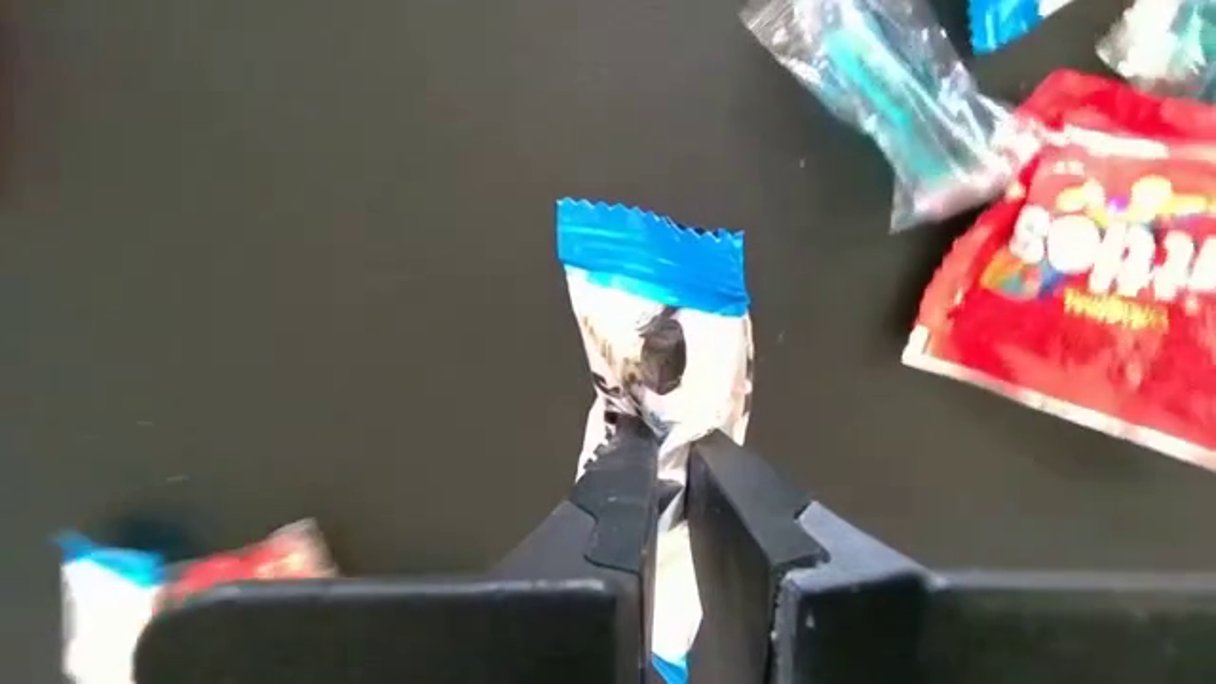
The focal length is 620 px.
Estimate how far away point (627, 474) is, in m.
0.081
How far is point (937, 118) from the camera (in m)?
0.134
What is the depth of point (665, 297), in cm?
9.6
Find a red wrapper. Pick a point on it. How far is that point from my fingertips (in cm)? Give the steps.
Where the fingertips would meet: pixel (680, 447), depth ≈ 10.9 cm
Red wrapper: pixel (1066, 320), depth ≈ 13.6 cm
Ahead = object depth − fingertip depth = 13.6 − 10.9 = 2.7 cm
Right of the fingertips ≈ 8.9 cm
Down from the fingertips ≈ -2.3 cm
Total distance = √(ahead² + right² + down²) = √(2.7² + 8.9² + (-2.3)²) = 9.6 cm
